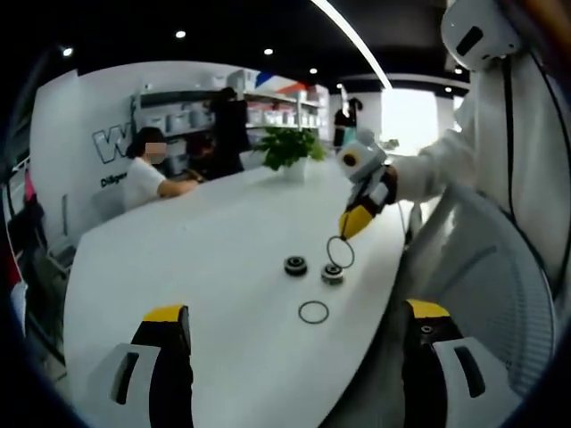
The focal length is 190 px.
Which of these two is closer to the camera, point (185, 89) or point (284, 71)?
point (185, 89)

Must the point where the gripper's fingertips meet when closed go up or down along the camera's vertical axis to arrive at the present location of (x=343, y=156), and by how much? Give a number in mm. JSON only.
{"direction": "up", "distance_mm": 162}

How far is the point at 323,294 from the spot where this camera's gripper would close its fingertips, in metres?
0.189

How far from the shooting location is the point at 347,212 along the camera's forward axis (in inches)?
10.94

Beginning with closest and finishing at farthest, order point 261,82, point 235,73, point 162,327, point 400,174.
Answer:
point 162,327 < point 400,174 < point 235,73 < point 261,82

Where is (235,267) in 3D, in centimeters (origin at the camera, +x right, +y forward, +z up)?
(-11.3, 36.4, -9.8)

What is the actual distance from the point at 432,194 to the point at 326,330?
317mm

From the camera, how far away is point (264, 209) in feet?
2.108

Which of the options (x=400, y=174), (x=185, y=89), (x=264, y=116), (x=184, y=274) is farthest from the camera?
(x=264, y=116)

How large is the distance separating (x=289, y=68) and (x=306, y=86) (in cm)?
83.2

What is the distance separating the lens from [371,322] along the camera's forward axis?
225mm

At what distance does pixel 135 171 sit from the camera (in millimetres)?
777

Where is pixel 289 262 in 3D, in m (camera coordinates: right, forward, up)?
(-0.004, 0.341, -0.081)

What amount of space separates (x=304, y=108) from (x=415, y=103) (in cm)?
299.8

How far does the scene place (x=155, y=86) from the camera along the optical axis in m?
1.601

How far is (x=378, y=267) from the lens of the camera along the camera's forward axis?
0.335 m

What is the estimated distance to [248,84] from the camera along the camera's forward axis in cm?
230.7

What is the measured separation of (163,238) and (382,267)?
0.591m

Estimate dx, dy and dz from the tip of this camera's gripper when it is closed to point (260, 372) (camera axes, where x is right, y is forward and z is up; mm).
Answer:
(-41, 53, -125)

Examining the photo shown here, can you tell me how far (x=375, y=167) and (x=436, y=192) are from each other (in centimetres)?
16.0

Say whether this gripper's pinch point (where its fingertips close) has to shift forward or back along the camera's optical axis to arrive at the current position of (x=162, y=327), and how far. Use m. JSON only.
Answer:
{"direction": "back", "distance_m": 0.049}

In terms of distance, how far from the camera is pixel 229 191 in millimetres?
911

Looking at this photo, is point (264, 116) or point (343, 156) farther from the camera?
point (264, 116)

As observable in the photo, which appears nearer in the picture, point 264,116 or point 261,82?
point 264,116

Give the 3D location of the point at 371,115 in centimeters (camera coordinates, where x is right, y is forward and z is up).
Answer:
(220.9, 434.1, 284.6)

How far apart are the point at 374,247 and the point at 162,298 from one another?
0.453m

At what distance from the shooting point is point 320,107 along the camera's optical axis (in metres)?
3.970
